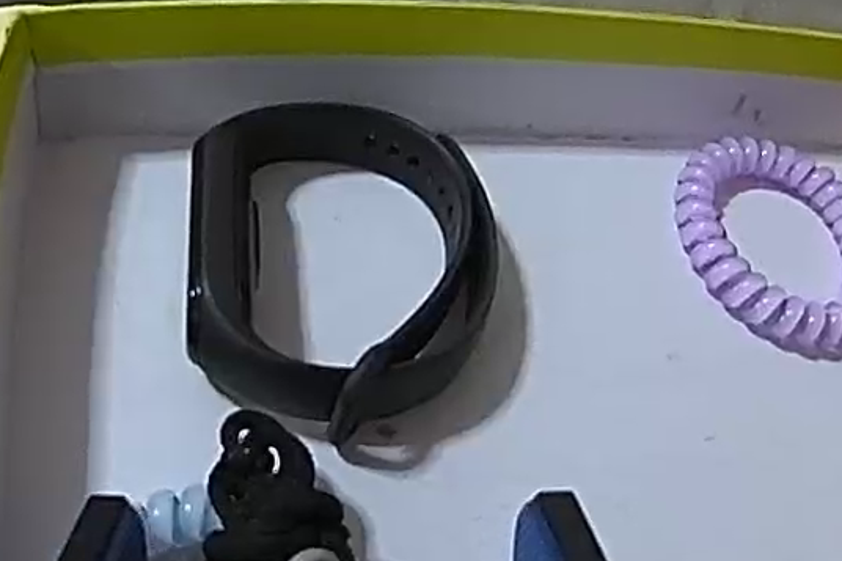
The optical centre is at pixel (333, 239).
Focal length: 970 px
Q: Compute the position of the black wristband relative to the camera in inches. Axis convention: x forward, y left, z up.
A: (6.0, -0.7, -0.5)
